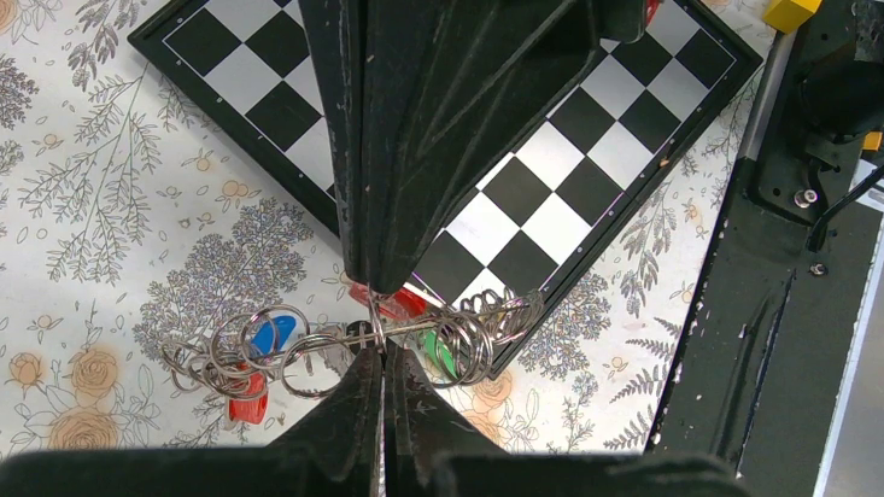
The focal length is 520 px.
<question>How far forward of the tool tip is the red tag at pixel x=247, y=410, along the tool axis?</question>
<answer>6.8 cm</answer>
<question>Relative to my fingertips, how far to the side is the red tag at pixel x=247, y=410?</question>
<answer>left: 9.0 cm</answer>
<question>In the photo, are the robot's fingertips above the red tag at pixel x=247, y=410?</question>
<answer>yes</answer>
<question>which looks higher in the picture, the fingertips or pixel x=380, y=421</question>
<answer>the fingertips</answer>
